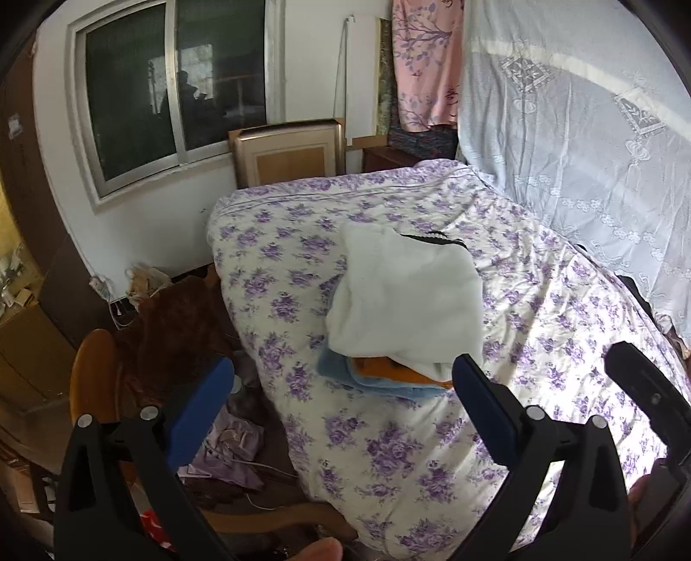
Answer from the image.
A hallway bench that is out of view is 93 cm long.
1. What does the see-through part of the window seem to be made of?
Glass
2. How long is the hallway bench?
93 cm
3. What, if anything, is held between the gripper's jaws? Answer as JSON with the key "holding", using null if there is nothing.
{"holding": null}
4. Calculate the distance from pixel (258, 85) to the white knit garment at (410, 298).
Measured in 3D, the distance from pixel (258, 85) to the white knit garment at (410, 298) is 1.346 metres.
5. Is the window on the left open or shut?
The window appears to be shut.
